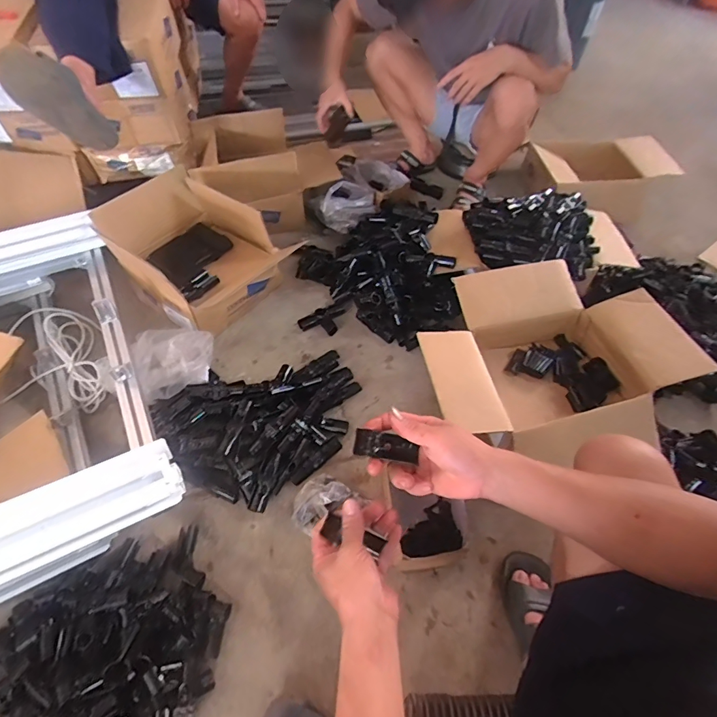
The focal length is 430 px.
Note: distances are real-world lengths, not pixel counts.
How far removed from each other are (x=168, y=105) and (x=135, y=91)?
0.088 metres

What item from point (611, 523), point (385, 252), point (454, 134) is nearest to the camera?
point (611, 523)

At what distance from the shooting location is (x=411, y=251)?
1165 millimetres

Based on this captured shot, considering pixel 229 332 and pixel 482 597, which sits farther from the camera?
pixel 229 332

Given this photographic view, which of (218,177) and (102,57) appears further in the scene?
(218,177)

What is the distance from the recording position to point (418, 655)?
0.753 m

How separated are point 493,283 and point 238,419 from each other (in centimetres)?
70.0

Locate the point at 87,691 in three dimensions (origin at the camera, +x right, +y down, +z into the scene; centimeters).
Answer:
(-40.5, 49.8, 63.7)

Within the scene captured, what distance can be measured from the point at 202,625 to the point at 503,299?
0.956 meters

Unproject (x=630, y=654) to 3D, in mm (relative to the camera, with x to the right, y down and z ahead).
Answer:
(290, 316, 455)

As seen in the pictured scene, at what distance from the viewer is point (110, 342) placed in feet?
3.123

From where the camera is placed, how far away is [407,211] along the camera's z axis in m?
1.212

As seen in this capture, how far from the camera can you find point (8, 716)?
2.126ft

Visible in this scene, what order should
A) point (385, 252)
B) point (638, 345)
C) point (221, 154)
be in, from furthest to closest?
point (221, 154) → point (385, 252) → point (638, 345)

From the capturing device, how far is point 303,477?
0.907m

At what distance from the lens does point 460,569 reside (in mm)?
825

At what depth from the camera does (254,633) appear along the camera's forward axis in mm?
738

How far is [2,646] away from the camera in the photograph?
69.9 cm

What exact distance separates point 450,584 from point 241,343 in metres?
0.735

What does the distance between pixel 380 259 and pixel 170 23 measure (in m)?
0.937

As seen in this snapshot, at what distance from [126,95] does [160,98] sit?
87mm

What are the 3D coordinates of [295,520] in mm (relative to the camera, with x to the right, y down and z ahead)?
(-122, 315, 828)

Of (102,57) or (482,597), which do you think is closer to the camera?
(482,597)
